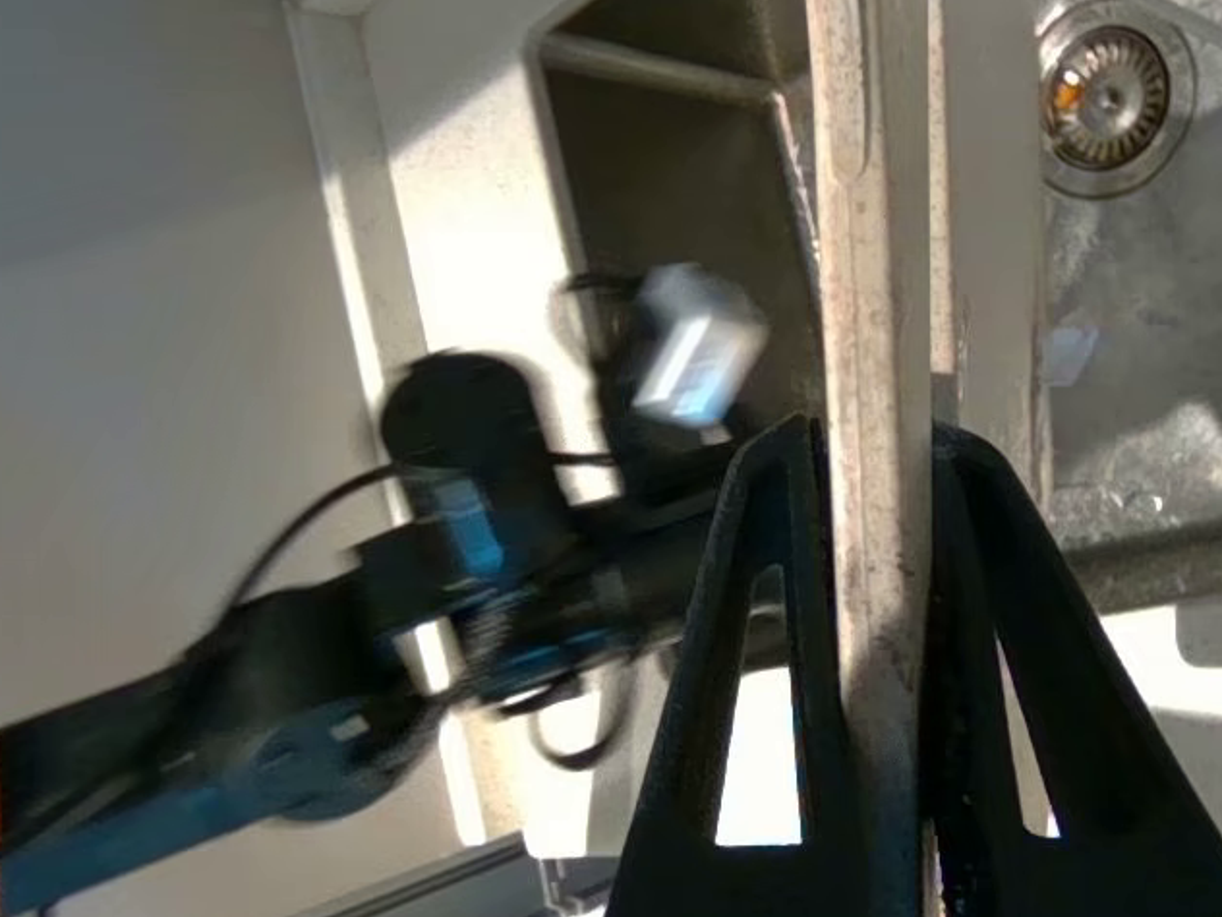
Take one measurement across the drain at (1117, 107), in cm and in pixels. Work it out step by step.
Physical size ~ 11.1 cm
Edges: (1115, 0), (1119, 191)
Apparent size = sqrt((1119 - 1115)**2 + (191 - 0)**2) = 191 px
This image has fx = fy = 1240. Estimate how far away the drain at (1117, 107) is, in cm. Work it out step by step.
Distance = focal length * physical size / apparent size = 1240 * 11.1 / 191 = 72.1 cm
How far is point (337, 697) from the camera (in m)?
0.393
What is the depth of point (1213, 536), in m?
0.675
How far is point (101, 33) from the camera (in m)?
0.751
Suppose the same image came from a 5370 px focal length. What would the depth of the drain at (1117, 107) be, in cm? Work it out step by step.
Distance = focal length * physical size / apparent size = 5370 * 11.1 / 191 = 312.1 cm
